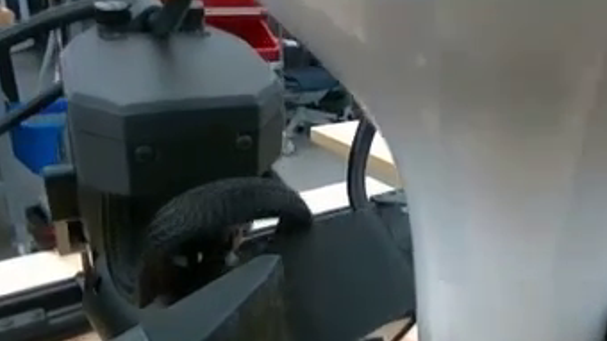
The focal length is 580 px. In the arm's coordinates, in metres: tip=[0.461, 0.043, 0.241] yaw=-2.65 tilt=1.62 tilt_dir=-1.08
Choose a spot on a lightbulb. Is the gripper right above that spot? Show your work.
Lightbulb: at (547, 0)
Where the gripper would land: below the picture
Gap right in the picture ≈ 0.006 m
Gap up in the picture ≈ -0.041 m, ignoring height (the point only appears above the landing spot because of the viewpoint)
Picture right, in the arm's axes = (cos(yaw), sin(yaw)) = (cos(-2.65), sin(-2.65)) = (-0.882, -0.472)
Picture up, in the arm's axes = (-sin(yaw), cos(yaw)) = (0.472, -0.882)
Move = gap right * picture right + gap up * picture up = 0.006 * (-0.882, -0.472) + (-0.041) * (0.472, -0.882) = (-0.025, 0.033) m
Goal = tip + move = (0.461, 0.043) + (-0.025, 0.033) = (0.436, 0.076) m
Distance to move = sqrt((-0.025)^2 + 0.033^2) = 0.041 m
Lined up (within 0.02 m)? 0.041 >= 0.02, so no
